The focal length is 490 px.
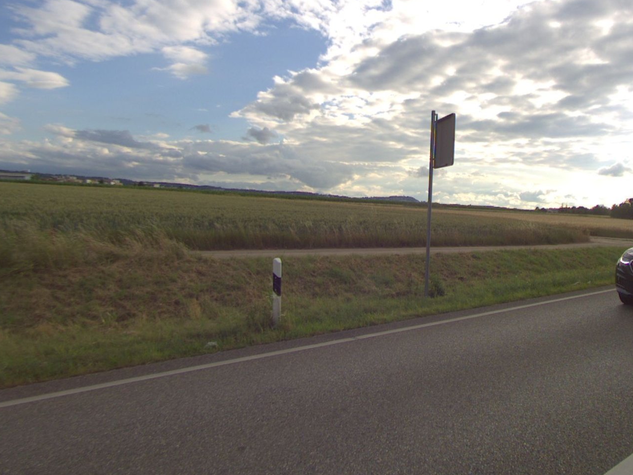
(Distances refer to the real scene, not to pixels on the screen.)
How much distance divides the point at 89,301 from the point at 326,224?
11.5m

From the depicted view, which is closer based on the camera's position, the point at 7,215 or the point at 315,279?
the point at 315,279

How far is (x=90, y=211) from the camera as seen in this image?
16.1 meters

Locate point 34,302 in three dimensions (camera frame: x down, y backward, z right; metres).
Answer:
(0.96, -8.18, -4.37)

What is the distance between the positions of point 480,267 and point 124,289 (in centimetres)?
985

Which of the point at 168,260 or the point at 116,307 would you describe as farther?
the point at 168,260

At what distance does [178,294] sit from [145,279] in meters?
0.73

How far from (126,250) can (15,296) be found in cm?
223

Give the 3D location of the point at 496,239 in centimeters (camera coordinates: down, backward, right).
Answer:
(10, -2221, 839)

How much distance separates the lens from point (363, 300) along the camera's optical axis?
1004 cm

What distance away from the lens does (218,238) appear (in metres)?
14.9

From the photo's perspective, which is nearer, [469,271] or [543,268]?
[469,271]

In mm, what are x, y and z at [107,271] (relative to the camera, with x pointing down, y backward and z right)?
(586, -9381, -3773)

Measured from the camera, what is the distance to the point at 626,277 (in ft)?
27.7

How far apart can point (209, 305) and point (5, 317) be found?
300cm

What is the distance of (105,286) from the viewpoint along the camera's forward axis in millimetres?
8954

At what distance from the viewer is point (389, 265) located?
12894 millimetres

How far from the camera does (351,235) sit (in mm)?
17630

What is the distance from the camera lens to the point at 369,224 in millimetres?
20513

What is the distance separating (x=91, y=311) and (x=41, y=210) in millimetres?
8627

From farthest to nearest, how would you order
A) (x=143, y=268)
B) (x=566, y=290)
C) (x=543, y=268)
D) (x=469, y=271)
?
1. (x=543, y=268)
2. (x=469, y=271)
3. (x=566, y=290)
4. (x=143, y=268)

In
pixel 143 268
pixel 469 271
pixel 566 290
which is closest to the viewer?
pixel 143 268

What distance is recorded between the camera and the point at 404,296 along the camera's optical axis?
32.4 feet
